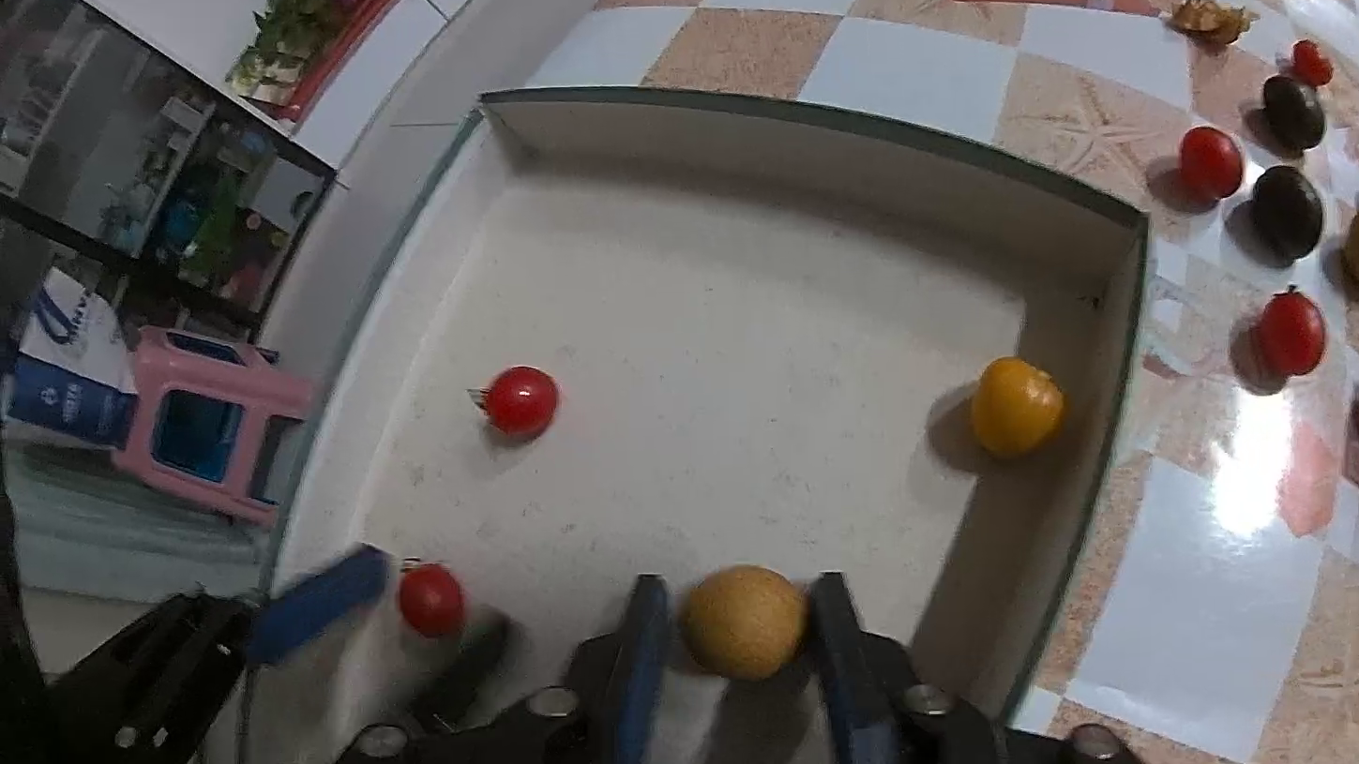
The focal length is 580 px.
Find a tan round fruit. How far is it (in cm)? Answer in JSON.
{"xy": [743, 621], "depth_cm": 10.8}
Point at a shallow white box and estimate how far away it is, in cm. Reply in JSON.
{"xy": [1115, 333], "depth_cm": 10.5}
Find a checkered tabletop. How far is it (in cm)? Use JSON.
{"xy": [939, 22], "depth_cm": 15.7}
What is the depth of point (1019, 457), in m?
0.12
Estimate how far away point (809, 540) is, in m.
0.13
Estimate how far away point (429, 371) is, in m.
0.18
